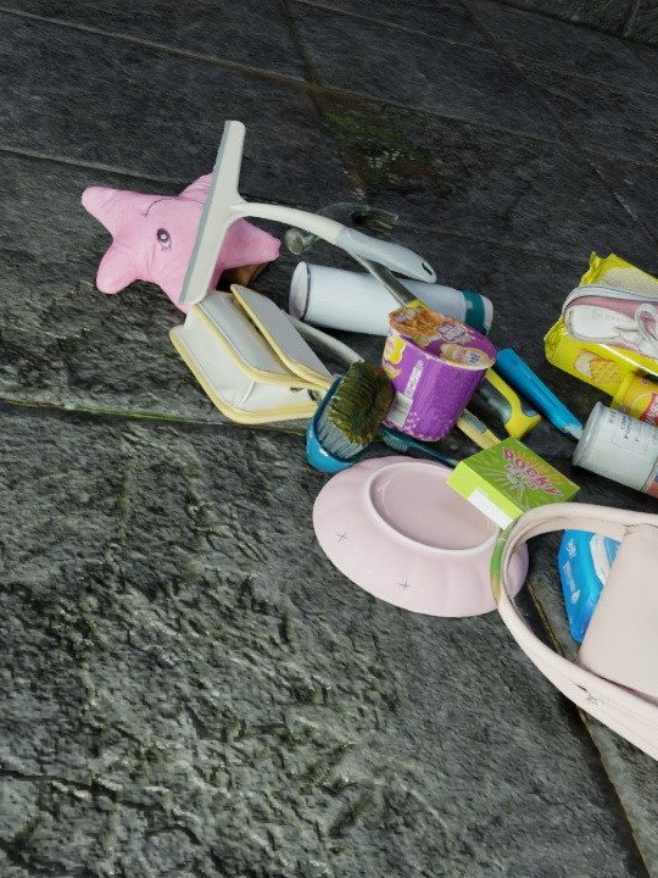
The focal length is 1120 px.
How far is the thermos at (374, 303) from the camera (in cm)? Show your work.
Edge pixels: (289, 290), (492, 323)
Physical size across the line of sight ≈ 22.6 cm
Size in pixels = √((492 − 289)² + (323 − 290)²) = 206 px
Distance = focal length × physical size / size in pixels = 1120 × 22.6 / 206 = 122.9 cm
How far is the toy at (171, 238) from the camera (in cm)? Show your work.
Edge pixels: (103, 254), (280, 254)
Physical size across the line of sight ≈ 18.3 cm
Size in pixels = 280 − 103 = 177 px
Distance = focal length × physical size / size in pixels = 1120 × 18.3 / 177 = 115.8 cm
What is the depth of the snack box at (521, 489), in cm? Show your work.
Edge pixels: (448, 479), (578, 490)
Physical size across the line of sight ≈ 11.7 cm
Size in pixels = √((578 − 448)² + (490 − 479)²) = 130 px
Distance = focal length × physical size / size in pixels = 1120 × 11.7 / 130 = 100.8 cm
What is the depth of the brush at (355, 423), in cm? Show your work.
Edge pixels: (379, 367), (322, 471)
Physical size across the line of sight ≈ 10.7 cm
Size in pixels = √((379 − 322)² + (471 − 367)²) = 119 px
Distance = focal length × physical size / size in pixels = 1120 × 10.7 / 119 = 100.7 cm
